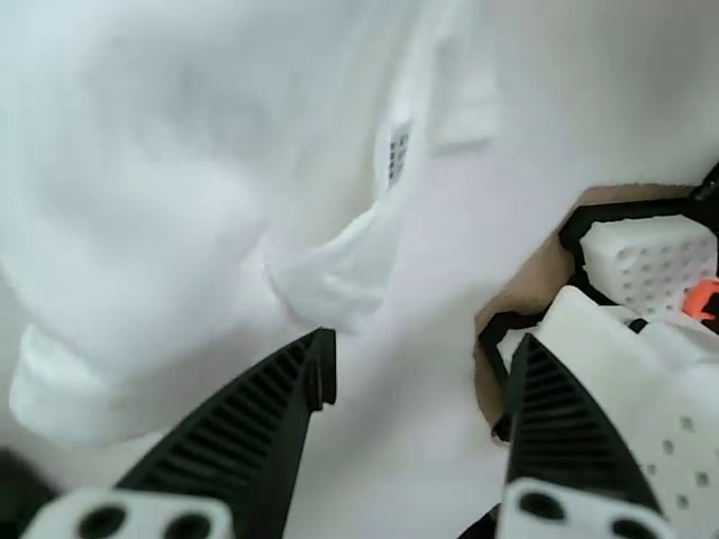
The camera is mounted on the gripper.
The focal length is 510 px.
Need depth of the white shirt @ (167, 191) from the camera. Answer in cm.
14.3cm

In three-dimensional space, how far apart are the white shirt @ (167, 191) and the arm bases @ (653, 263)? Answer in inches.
7.2in

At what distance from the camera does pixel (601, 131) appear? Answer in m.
0.184m

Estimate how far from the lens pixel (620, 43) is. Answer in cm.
16.8cm

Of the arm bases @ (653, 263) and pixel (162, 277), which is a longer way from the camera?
the arm bases @ (653, 263)

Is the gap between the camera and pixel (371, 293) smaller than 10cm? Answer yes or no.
no

